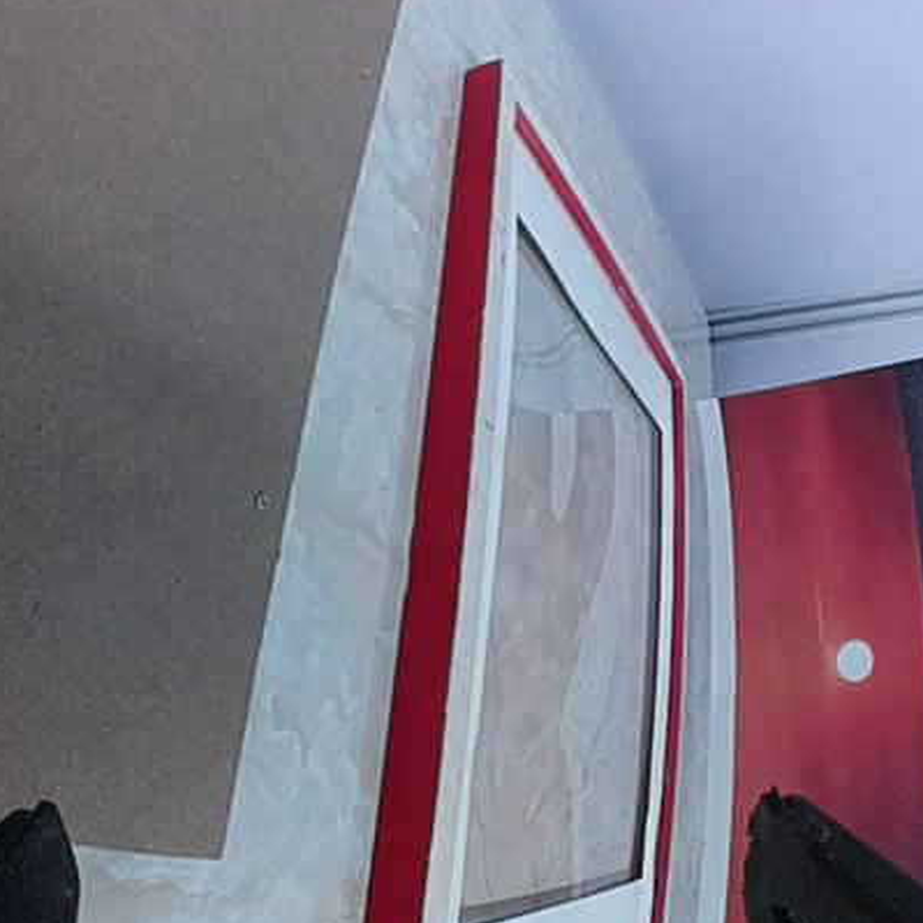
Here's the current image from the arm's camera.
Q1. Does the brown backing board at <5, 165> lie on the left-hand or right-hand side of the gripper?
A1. Left

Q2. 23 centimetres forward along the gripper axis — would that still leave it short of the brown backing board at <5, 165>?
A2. No

